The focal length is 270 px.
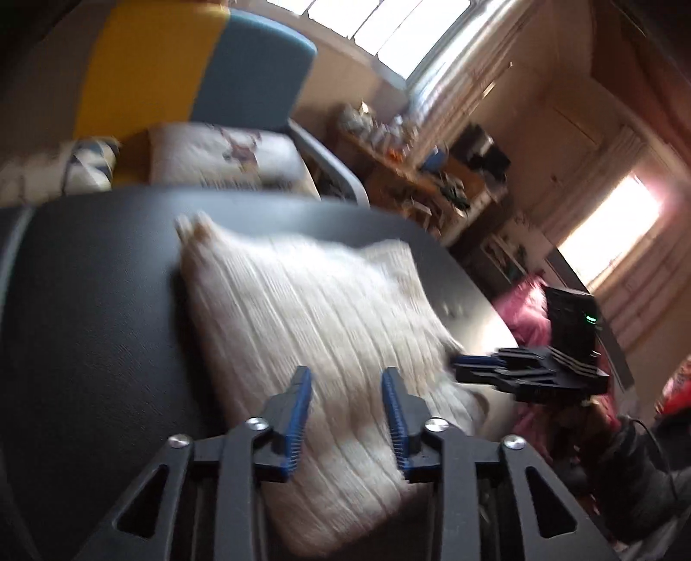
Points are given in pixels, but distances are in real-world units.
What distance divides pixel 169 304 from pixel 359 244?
0.340 meters

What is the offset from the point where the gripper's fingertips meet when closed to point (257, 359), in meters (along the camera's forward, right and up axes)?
(0.026, -0.055, -0.003)

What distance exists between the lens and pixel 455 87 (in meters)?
1.046

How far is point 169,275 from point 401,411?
246mm

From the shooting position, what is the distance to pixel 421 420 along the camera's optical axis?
8.1 cm

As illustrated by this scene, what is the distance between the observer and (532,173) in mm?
1990

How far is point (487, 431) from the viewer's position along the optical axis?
0.325 m

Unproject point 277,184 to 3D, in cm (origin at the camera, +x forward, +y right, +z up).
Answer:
(67.9, -18.8, 32.2)

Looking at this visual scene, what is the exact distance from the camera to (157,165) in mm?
470

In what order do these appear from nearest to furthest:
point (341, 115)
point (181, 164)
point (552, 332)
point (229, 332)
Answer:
point (229, 332)
point (552, 332)
point (181, 164)
point (341, 115)

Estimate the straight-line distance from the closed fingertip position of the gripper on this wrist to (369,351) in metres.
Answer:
0.066

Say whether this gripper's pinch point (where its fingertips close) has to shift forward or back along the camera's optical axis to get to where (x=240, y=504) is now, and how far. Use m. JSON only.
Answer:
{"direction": "back", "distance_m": 0.087}

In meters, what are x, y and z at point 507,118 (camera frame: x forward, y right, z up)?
(1.758, 1.572, 1.747)

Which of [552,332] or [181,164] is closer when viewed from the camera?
[552,332]

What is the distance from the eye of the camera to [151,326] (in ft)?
0.598

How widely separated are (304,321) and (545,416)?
280 millimetres

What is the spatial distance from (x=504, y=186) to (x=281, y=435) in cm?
256.3

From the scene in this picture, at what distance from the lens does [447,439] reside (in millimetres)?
69

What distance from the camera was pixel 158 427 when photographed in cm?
14.1

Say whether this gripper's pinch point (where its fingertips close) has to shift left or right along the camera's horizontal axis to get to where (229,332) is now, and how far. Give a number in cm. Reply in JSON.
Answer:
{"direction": "left", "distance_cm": 7.7}

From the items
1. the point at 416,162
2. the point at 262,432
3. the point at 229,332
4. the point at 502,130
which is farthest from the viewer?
the point at 502,130

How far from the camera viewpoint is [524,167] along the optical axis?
6.647ft

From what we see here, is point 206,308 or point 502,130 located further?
point 502,130

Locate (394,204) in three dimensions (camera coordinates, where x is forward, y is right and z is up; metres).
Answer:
(1.207, 0.240, 0.458)

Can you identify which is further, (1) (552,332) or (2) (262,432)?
(1) (552,332)

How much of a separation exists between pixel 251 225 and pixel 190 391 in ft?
0.793

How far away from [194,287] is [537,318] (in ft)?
3.695
